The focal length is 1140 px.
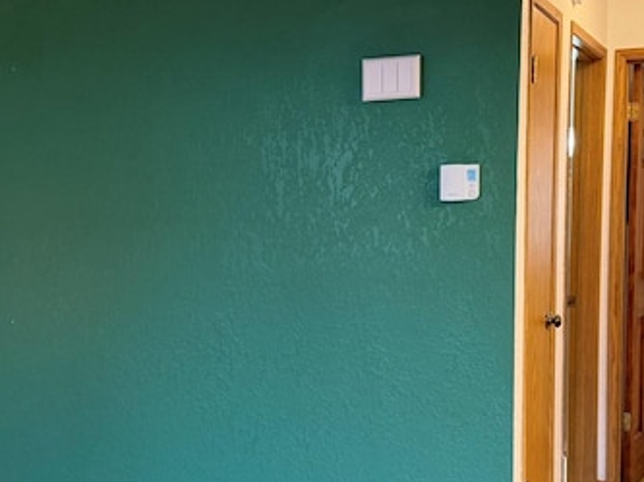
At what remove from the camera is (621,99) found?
5150 mm

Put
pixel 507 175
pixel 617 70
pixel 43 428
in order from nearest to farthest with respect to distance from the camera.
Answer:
1. pixel 507 175
2. pixel 43 428
3. pixel 617 70

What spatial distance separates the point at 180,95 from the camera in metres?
4.06

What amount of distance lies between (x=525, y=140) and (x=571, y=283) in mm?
1484

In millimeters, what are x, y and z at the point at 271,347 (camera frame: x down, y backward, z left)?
(368, -3937, 174)

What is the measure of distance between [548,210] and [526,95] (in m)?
0.59

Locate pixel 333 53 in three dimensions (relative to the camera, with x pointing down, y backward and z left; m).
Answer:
(-0.62, -3.83, -0.04)

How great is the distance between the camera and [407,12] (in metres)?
3.74

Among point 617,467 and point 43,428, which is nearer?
point 43,428

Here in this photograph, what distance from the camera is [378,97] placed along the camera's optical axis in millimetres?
3749

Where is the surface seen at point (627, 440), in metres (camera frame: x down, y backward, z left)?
(0.92, -5.33, -1.41)

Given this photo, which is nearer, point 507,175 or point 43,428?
point 507,175

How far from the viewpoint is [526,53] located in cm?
365

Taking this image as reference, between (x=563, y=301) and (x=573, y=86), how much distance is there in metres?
0.90

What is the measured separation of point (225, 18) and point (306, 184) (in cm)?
65

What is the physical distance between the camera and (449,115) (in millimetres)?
3689

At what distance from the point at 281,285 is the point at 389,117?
2.24 ft

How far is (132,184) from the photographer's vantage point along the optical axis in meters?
4.13

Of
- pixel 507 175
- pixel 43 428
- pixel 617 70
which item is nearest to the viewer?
pixel 507 175

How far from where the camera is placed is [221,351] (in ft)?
13.2

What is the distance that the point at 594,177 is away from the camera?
16.4 ft

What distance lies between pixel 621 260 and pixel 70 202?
2.50 m

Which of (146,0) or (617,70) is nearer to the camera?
(146,0)
